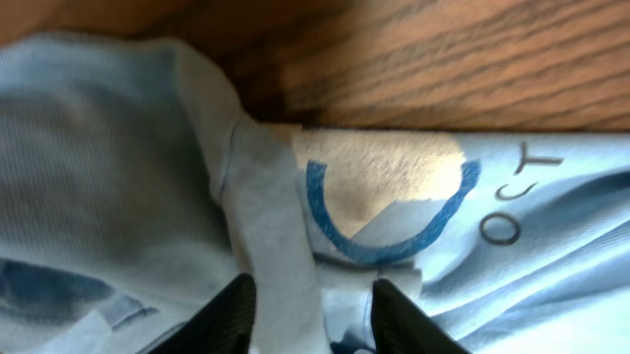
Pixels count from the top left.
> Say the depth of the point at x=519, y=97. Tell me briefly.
Maybe 100 millimetres.
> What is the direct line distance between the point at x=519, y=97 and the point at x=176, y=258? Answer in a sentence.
I'd say 119 millimetres.
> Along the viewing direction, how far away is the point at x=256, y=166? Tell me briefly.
Somewhere near 97 millimetres.
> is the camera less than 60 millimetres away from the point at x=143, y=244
No
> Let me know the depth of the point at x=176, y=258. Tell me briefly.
About 101 millimetres from the camera.
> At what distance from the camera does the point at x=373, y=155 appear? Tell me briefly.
About 104 millimetres from the camera.
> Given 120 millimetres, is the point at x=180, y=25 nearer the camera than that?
Yes
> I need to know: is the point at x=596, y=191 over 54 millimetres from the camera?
Yes
